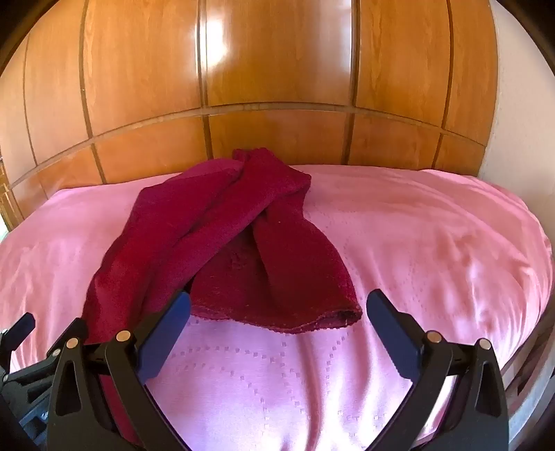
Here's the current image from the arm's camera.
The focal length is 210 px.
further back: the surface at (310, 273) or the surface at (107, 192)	the surface at (107, 192)
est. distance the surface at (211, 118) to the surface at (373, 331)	55 cm
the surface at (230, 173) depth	36 cm
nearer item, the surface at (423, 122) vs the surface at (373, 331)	the surface at (373, 331)
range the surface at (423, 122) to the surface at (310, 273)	68 cm
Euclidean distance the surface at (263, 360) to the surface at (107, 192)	57 cm
